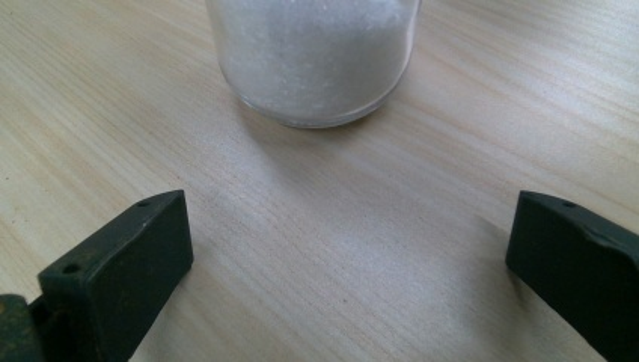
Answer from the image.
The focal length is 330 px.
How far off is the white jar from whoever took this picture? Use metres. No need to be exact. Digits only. 0.11
